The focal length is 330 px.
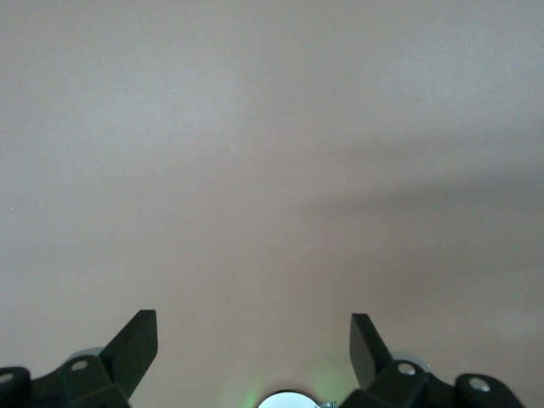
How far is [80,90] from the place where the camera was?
55.8 centimetres

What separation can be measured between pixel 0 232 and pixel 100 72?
36.2cm

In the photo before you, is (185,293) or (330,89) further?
(185,293)

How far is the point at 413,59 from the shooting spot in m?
0.539

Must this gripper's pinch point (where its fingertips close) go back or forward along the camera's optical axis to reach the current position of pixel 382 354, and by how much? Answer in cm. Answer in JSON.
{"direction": "back", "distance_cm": 4.9}

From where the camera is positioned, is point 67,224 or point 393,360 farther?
point 67,224

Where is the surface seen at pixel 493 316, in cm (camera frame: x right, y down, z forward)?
(43.0, 21.4, 64.2)

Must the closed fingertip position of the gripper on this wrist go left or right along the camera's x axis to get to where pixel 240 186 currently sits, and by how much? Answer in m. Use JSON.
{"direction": "left", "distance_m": 0.052}

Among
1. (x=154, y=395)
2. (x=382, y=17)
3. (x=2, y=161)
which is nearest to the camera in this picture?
(x=382, y=17)

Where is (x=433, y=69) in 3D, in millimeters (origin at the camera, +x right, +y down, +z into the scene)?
(262, -229, 541)

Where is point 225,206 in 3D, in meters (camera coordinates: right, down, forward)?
(-0.089, -0.003, 0.601)

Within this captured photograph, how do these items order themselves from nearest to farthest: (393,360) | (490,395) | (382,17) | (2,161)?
(490,395), (393,360), (382,17), (2,161)

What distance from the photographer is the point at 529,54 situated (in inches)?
21.02

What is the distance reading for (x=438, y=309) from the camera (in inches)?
25.24

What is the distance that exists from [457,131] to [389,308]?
13.82 inches

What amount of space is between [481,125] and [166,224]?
585 mm

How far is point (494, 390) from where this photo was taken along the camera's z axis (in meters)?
0.093

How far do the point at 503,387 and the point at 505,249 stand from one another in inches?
24.72

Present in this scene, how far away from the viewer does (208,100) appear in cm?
55.9

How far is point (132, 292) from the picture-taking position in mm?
644

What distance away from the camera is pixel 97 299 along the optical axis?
64.8 centimetres

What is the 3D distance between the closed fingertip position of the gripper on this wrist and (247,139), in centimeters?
44.8

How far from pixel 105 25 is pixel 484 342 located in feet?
2.982

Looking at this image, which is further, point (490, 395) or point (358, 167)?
point (358, 167)

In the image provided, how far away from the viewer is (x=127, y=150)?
58.0cm

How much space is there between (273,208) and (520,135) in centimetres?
44.7

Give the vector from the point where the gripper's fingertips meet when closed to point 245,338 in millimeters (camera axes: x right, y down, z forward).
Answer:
(-49, 203, 500)
